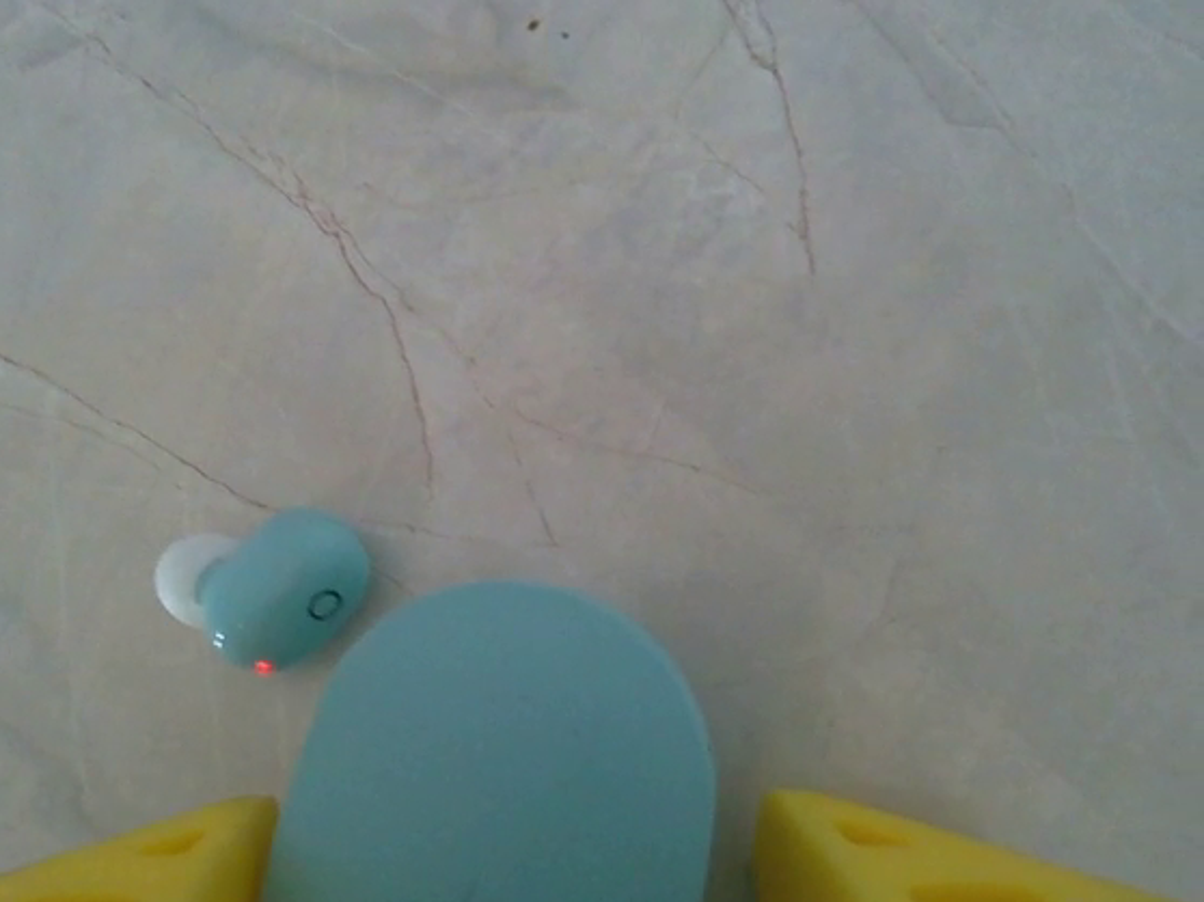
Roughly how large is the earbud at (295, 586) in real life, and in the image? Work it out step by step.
Physical span: about 2.5 cm
Edges: (179, 618), (367, 567)
Span in pixels = sqrt((367 - 179)^2 + (618 - 567)^2) = 195 px
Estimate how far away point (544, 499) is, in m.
0.107
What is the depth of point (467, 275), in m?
0.114
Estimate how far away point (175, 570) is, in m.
0.106
